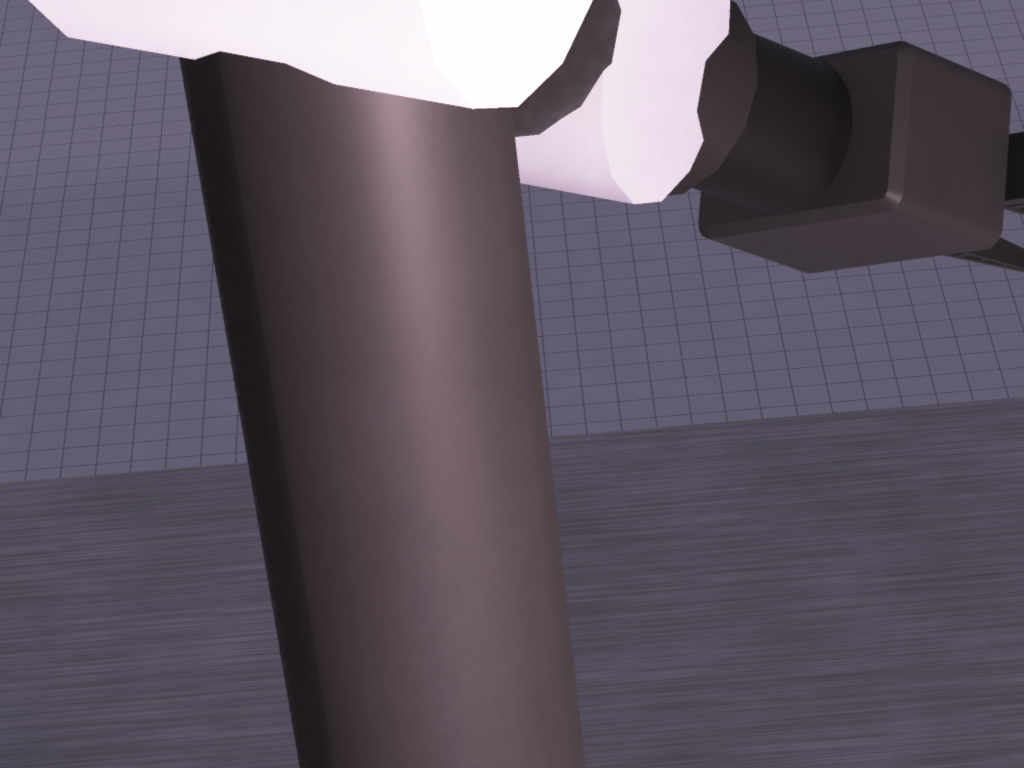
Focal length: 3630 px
With the point at (906, 149) set to zero depth, the point at (894, 647) sits at 0.8 ft.
The depth at the point at (288, 45) is 2.4 ft.
The estimated depth of the point at (282, 147) from the camera is 2.5 ft.
